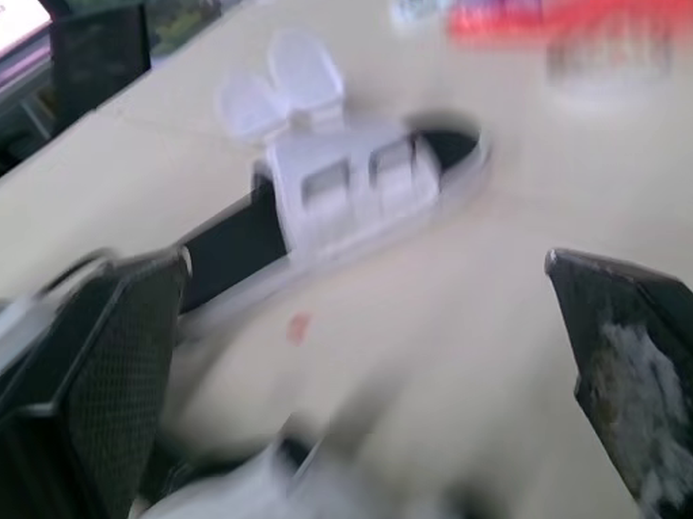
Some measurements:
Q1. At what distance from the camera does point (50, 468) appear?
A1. 2.4 inches

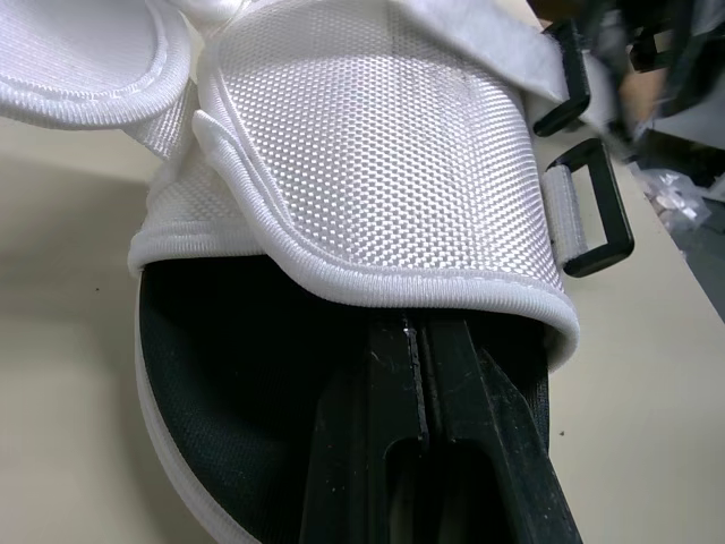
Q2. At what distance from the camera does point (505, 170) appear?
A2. 3.8 inches

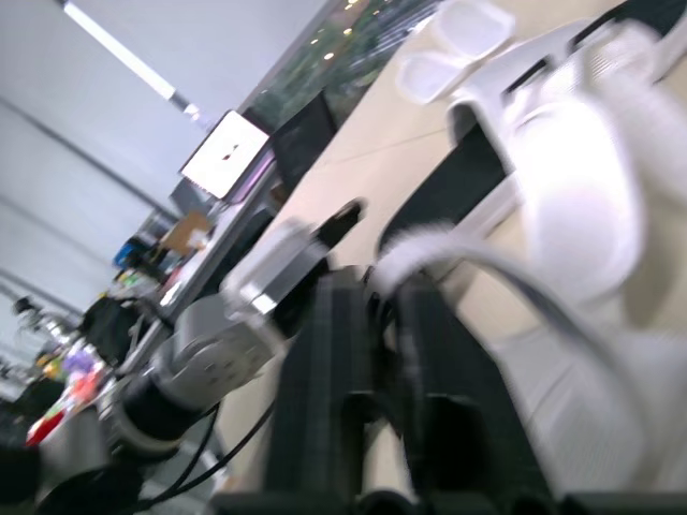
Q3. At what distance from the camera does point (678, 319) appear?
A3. 6.1 inches

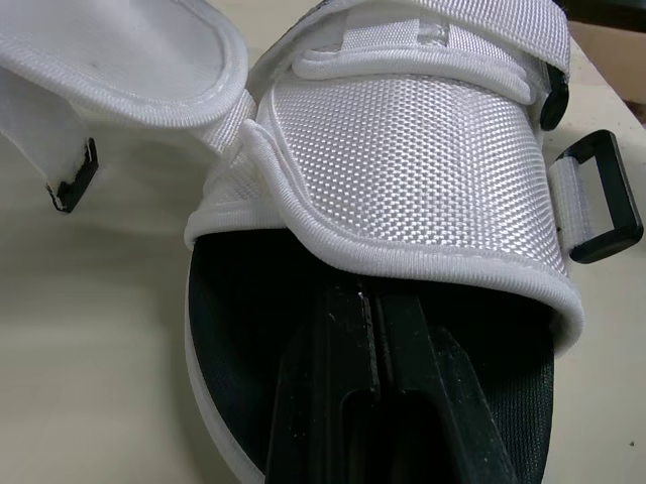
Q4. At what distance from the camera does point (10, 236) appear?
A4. 5.0 inches

